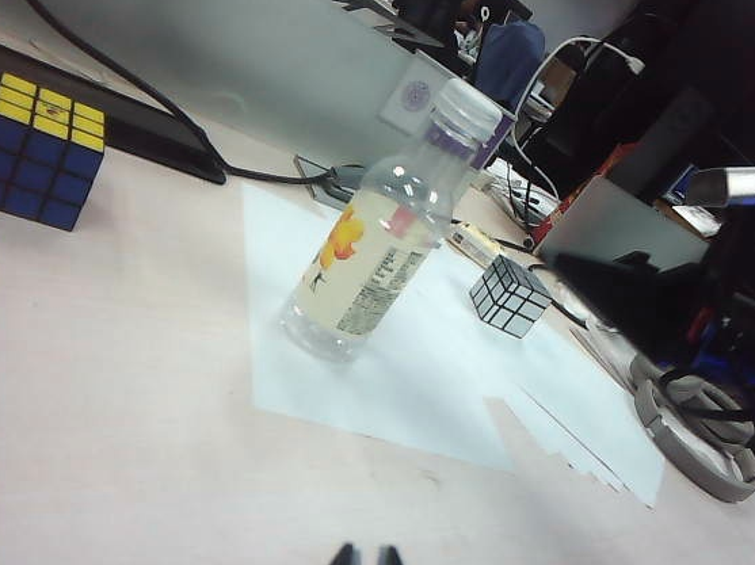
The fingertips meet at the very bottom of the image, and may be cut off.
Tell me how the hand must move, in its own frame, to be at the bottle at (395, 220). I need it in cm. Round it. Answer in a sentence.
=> It's 1 cm to the left, 6 cm down and 30 cm forward in the gripper's frame.
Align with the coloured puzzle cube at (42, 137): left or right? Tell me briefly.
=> It's left for the coloured puzzle cube at (42, 137).
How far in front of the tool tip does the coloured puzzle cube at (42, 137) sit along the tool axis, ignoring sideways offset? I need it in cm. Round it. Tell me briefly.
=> About 27 cm.
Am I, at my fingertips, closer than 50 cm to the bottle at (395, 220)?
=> yes
